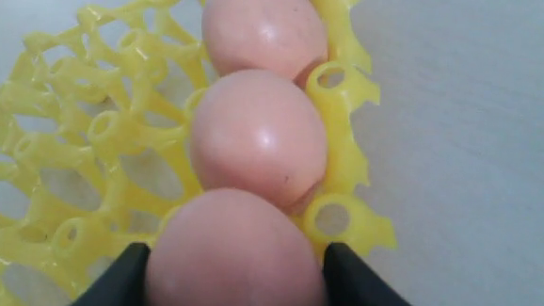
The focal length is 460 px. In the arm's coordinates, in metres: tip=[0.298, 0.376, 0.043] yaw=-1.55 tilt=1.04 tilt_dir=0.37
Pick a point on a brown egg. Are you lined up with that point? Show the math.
Brown egg: pixel (258, 133)
Going straight down, the gripper lands at: (239, 277)
Error right in the picture ≈ 0.011 m
Error up in the picture ≈ 0.037 m
Picture right, in the arm's axes = (cos(yaw), sin(yaw)) = (cos(-1.55), sin(-1.55)) = (0.021, -1.000)
Picture up, in the arm's axes = (-sin(yaw), cos(yaw)) = (1.000, 0.021)
Move = error right × picture right + error up × picture up = 0.011 × (0.021, -1.000) + 0.037 × (1.000, 0.021) = (0.037, -0.010) m
Goal = tip + move = (0.298, 0.376) + (0.037, -0.010) = (0.335, 0.366) m
Length of the move = √(0.037² + (-0.010)²) = 0.038 m
Lined up (within 0.02 m)? 0.038 ≥ 0.02, so no
